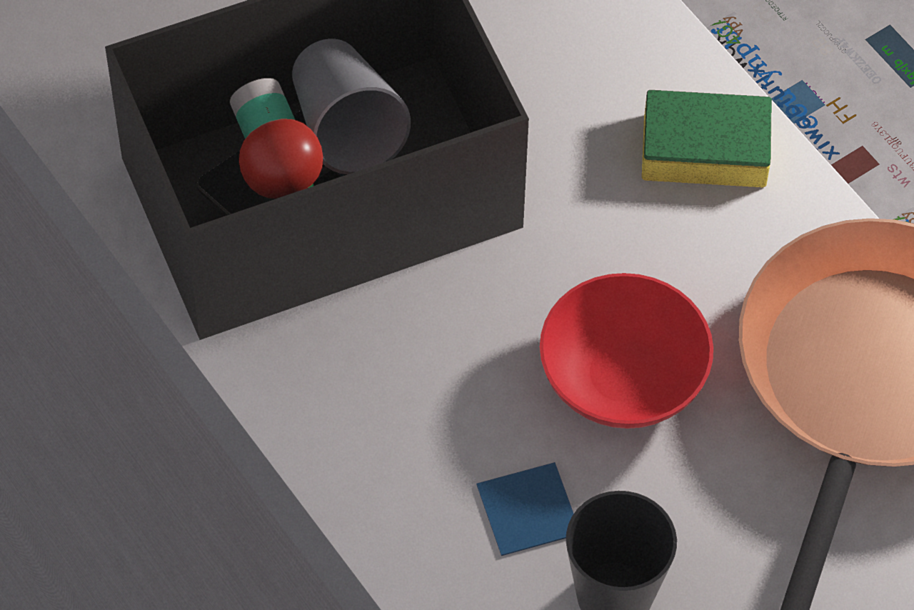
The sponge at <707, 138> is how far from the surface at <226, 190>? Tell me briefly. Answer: 0.42 m
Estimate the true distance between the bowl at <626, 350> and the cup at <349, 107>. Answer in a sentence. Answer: It's about 0.32 m.
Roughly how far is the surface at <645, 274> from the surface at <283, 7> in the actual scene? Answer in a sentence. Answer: It's about 0.39 m.
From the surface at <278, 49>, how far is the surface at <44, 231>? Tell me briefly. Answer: Looks like 0.52 m.
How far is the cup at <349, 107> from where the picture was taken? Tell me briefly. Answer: Around 2.68 m.
